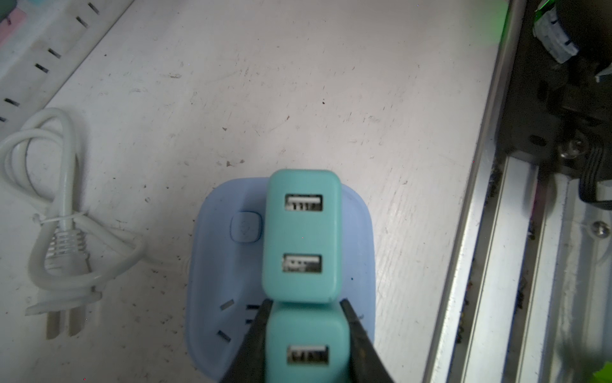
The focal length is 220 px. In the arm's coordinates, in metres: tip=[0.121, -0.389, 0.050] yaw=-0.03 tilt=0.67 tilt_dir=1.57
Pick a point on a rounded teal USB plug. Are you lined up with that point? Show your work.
Rounded teal USB plug: at (308, 360)
Where the gripper would land, going straight down: (302, 311)
Offset right in the image ≈ 0.002 m
Offset up in the image ≈ -0.004 m
Image right, in the arm's axes = (cos(yaw), sin(yaw)) = (cos(-0.03), sin(-0.03)) = (1.000, -0.030)
Image up, in the arm's axes = (-sin(yaw), cos(yaw)) = (0.030, 1.000)
Move = offset right × image right + offset up × image up = 0.002 × (1.000, -0.030) + (-0.004) × (0.030, 1.000) = (0.002, -0.004) m
New position = tip + move = (0.121, -0.389) + (0.002, -0.004) = (0.123, -0.393) m
Distance to move = √(0.002² + (-0.004)²) = 0.004 m
Lined up (within 0.02 m)? 0.004 < 0.02, so yes
